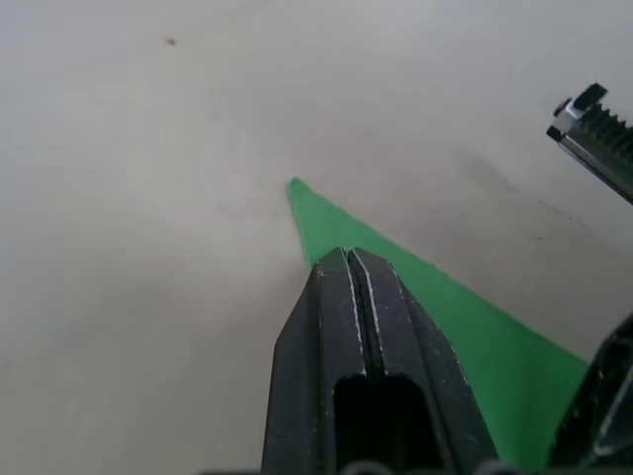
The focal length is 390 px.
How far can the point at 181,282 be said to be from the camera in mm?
101

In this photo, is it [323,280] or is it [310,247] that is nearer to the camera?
[323,280]

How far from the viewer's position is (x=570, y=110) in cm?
12.2

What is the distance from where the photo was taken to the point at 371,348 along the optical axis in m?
0.06

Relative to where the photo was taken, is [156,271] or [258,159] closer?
[156,271]

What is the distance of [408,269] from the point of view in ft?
0.36

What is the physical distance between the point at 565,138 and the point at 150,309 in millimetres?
133

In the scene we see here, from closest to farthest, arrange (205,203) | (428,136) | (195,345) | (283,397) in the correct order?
1. (283,397)
2. (195,345)
3. (205,203)
4. (428,136)

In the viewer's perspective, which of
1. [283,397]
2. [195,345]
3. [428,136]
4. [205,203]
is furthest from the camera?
[428,136]

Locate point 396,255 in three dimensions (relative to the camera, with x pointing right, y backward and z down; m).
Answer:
(0.023, -0.112, 0.006)

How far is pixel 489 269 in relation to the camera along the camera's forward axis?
113mm

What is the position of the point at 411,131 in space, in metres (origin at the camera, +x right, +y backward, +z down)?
(0.037, -0.150, -0.040)

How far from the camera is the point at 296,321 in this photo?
6.8 cm

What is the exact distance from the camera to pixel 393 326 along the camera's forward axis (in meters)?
0.06

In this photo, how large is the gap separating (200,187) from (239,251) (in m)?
0.03

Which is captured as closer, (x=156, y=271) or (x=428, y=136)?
(x=156, y=271)

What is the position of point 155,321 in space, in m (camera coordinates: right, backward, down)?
(-0.038, -0.094, 0.021)

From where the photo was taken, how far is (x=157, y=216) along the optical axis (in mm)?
112

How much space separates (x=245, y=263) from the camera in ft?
0.35

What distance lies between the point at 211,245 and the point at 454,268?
69 millimetres

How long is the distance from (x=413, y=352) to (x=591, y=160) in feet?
0.33

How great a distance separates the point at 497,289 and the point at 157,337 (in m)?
0.09

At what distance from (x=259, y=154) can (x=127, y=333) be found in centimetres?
6.9
